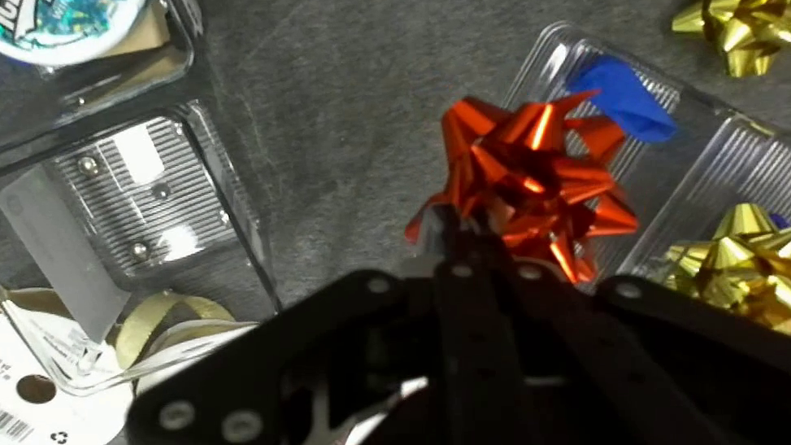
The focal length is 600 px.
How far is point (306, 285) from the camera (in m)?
0.328
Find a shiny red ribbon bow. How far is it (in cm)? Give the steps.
Position in the image: (536, 172)
Edges: (445, 152), (620, 196)
Span in the image = sqrt((620 - 445)^2 + (196 - 152)^2) = 180 px
True span: about 4.9 cm
Depth = focal length * true span / span in the image = 600 * 4.9 / 180 = 16.3 cm
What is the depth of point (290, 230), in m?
0.316
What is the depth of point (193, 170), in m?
0.299
